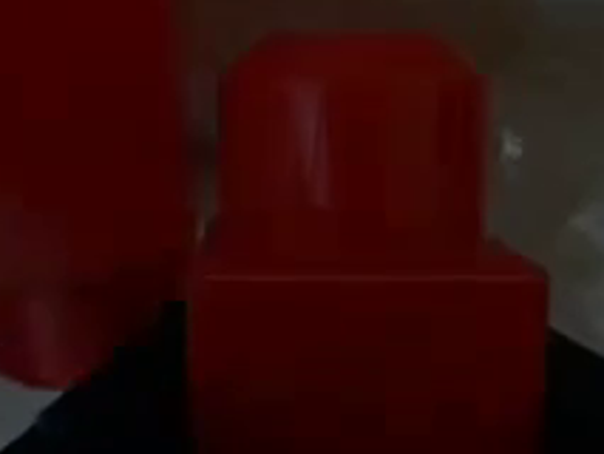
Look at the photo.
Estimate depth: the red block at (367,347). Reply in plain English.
It's roughly 79 mm from the lens.
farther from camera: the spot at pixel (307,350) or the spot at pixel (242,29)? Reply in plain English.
The spot at pixel (242,29), by depth.
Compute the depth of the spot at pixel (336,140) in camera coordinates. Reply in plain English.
About 84 mm from the camera.
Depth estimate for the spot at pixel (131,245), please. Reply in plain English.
I'd estimate 94 mm.
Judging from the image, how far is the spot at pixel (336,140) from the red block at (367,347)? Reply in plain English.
Around 19 mm.
